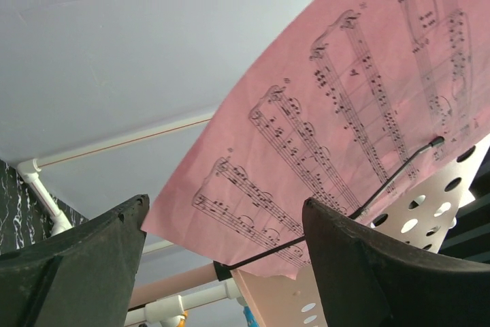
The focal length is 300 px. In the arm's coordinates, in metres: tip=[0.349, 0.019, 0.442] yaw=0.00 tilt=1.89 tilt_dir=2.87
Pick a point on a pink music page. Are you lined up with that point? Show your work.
Pink music page: pixel (381, 75)
Where the gripper would land if it went straight down: (201, 208)
Gap right in the image ≈ -0.042 m, ignoring height (the point only appears right of the landing spot because of the viewpoint)
Gap up in the image ≈ -0.008 m, ignoring height (the point only appears above the landing spot because of the viewpoint)
Image right, in the arm's axes = (cos(yaw), sin(yaw)) = (cos(0.00), sin(0.00)) = (1.000, 0.000)
Image up, in the arm's axes = (-sin(yaw), cos(yaw)) = (0.000, 1.000)
Move = gap right * image right + gap up * image up = -0.042 * (1.000, 0.000) + (-0.008) * (0.000, 1.000) = (-0.042, -0.008) m
Target = tip + move = (0.349, 0.019) + (-0.042, -0.008) = (0.307, 0.011) m
Length of the move = sqrt((-0.042)^2 + (-0.008)^2) = 0.043 m
Lined up (within 0.02 m)? 0.043 >= 0.02, so no
